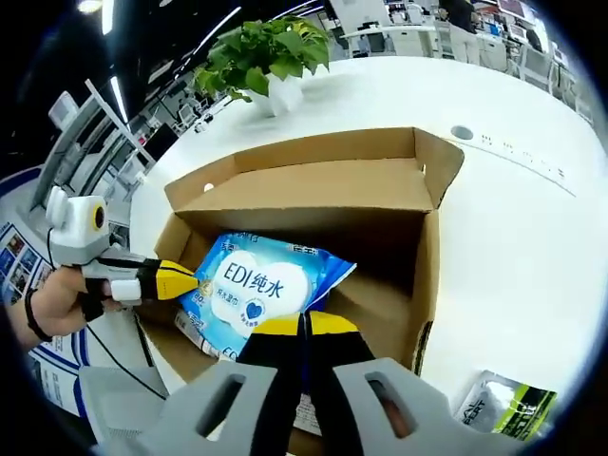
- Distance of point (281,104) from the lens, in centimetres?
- 47.3 cm
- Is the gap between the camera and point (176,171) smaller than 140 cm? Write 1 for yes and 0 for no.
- 1
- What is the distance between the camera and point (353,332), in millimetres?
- 82 mm
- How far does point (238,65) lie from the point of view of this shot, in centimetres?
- 32.5 cm
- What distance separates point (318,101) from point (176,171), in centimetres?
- 60.6 cm
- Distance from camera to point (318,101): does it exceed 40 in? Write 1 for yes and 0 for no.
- 0
